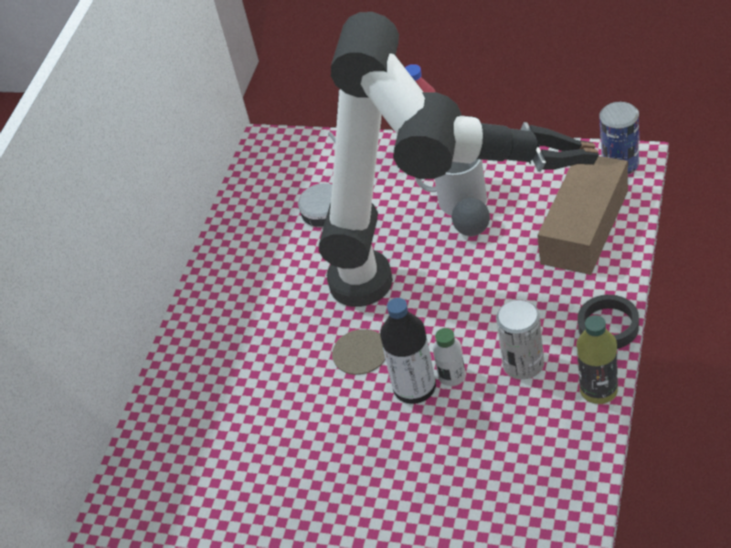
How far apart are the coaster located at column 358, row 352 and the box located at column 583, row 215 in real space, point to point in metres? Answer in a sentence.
They're about 0.44m apart.
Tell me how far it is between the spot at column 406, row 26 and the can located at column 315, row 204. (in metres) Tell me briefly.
About 1.87m apart.
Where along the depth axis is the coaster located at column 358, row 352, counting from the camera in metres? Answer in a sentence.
It's roughly 2.23m from the lens.
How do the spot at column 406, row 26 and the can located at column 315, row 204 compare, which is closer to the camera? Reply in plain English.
The can located at column 315, row 204, by the look of it.
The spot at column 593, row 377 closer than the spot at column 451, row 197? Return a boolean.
true
